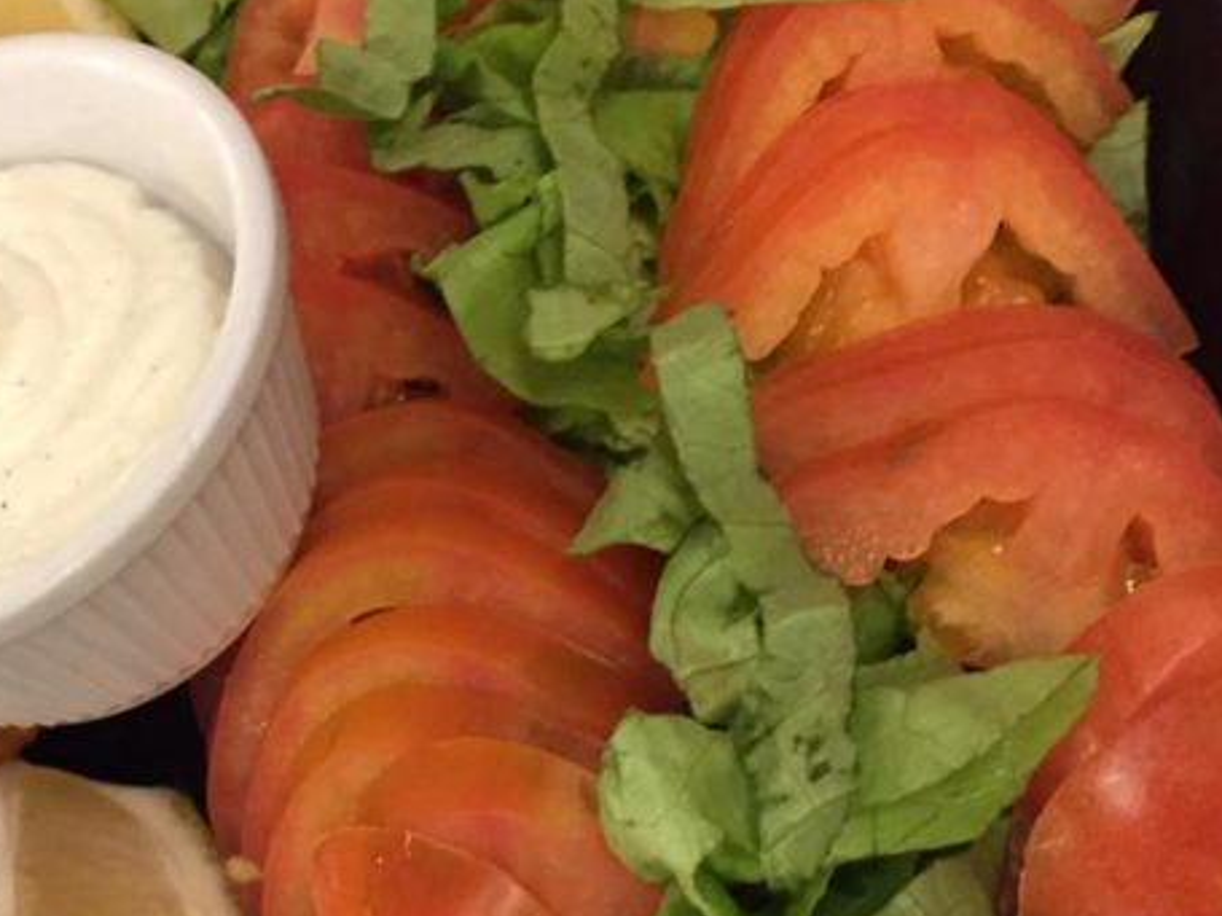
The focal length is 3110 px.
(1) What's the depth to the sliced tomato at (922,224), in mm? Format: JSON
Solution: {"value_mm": 365}
